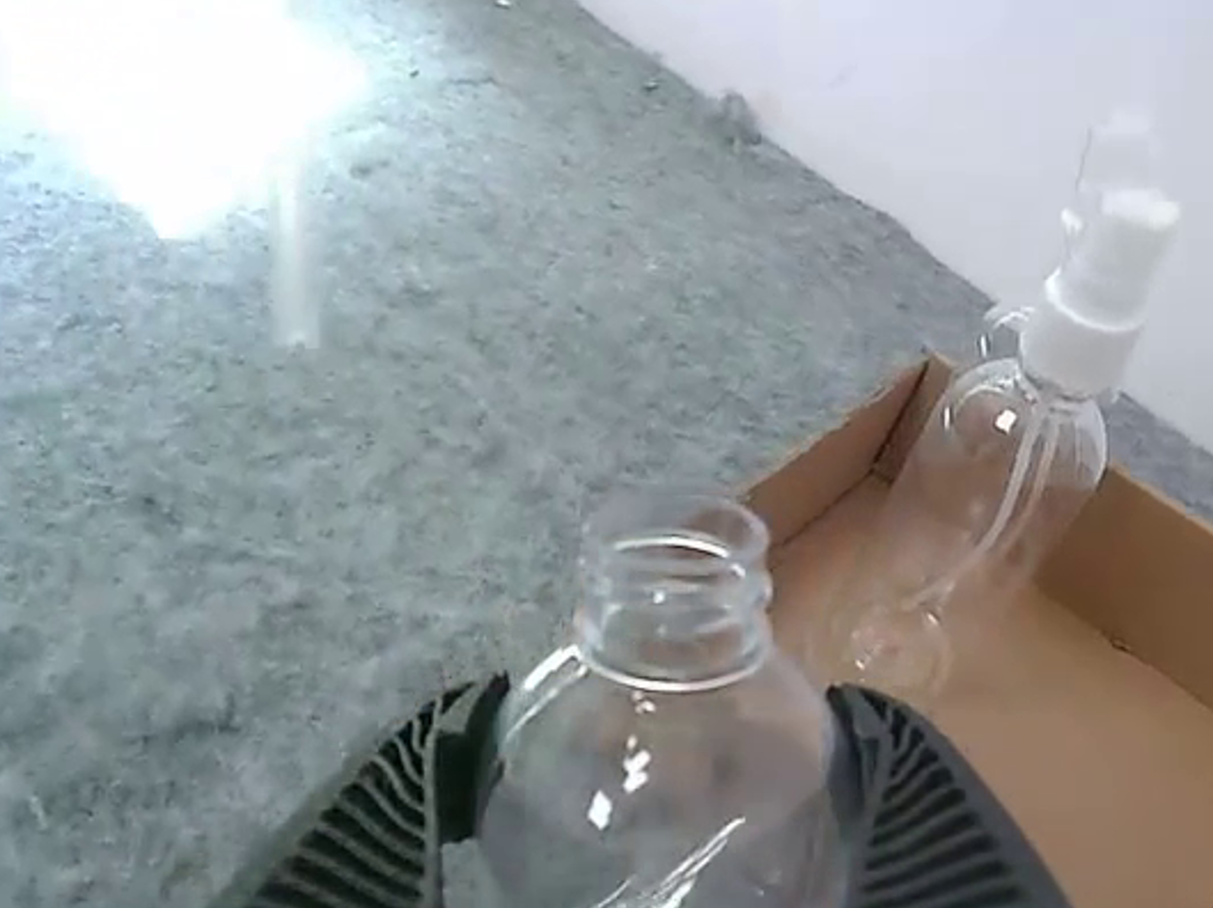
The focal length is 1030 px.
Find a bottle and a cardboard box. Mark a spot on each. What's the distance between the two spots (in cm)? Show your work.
Bottle: at (1005, 462), depth ≈ 24.6 cm
Cardboard box: at (1168, 711), depth ≈ 32.1 cm
Difference in the image plane ≈ 10.4 cm
Depth difference = 32.1 - 24.6 = 7.5 cm
Distance = √(difference in the image plane² + depth difference²) = √(10.4² + 7.5²) = 12.8 cm
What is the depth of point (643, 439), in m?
0.349
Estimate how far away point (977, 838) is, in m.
0.094
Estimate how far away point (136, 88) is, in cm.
42.1
